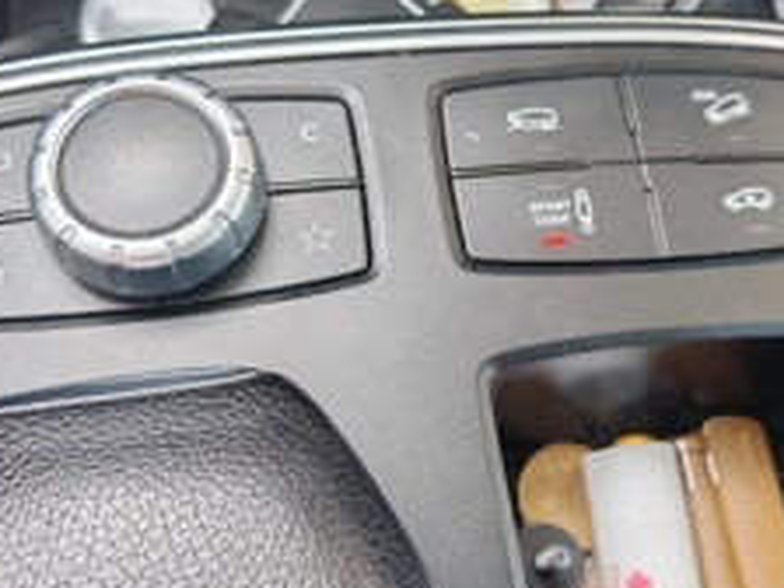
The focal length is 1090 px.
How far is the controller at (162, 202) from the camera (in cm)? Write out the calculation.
Opposite edges: (29, 186), (266, 186)
Actual size ≈ 4.7 cm
Apparent size = 266 − 29 = 237 px
Depth = focal length × actual size ÷ apparent size = 1090 × 4.7 ÷ 237 = 21.6 cm
